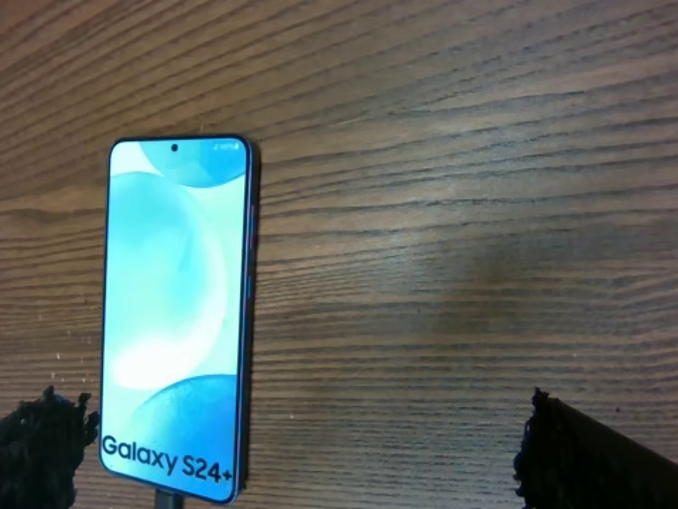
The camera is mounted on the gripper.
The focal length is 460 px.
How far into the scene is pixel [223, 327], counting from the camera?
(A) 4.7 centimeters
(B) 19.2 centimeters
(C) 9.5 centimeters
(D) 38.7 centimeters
(B) 19.2 centimeters
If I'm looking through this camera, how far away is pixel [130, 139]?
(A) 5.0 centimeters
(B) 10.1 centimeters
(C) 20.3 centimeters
(C) 20.3 centimeters
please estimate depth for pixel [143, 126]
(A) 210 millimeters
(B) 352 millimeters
(A) 210 millimeters
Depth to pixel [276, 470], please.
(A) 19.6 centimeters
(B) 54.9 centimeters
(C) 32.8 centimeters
(A) 19.6 centimeters
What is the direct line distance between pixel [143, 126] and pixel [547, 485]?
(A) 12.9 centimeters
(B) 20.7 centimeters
(B) 20.7 centimeters
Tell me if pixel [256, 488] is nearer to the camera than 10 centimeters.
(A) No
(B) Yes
(A) No
